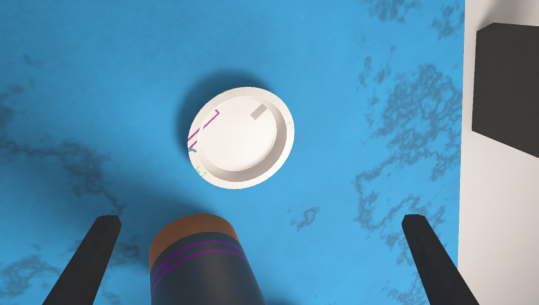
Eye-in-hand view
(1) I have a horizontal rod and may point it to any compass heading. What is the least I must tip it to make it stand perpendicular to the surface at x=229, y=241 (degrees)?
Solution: 0 deg
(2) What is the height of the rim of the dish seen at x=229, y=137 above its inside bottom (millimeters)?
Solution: 6 millimetres
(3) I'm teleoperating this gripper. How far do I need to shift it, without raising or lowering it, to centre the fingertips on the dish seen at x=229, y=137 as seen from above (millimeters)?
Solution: 17 millimetres
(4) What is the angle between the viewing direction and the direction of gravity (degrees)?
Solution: 34 deg
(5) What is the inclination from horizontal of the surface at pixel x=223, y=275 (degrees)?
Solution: 90 deg
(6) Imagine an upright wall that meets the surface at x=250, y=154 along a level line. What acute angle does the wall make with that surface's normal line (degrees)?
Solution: 0 deg
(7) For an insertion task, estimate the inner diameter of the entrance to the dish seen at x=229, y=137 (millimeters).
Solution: 44 millimetres
